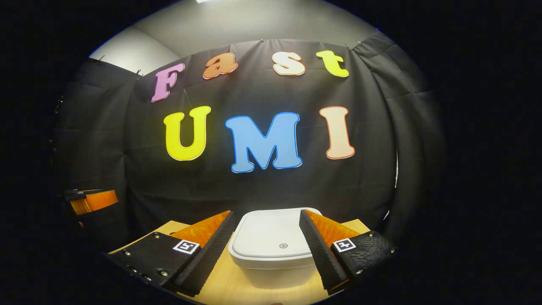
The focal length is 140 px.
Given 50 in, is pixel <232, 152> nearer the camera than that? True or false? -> true
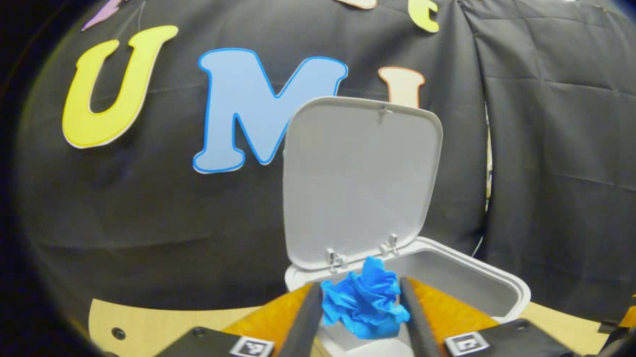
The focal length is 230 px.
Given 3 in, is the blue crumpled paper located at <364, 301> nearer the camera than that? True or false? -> false
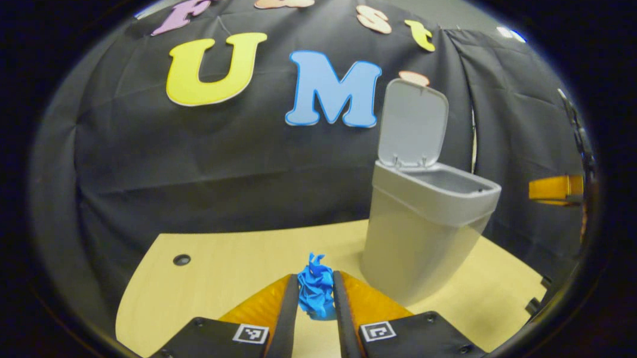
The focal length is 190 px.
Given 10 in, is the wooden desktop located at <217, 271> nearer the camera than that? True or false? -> false
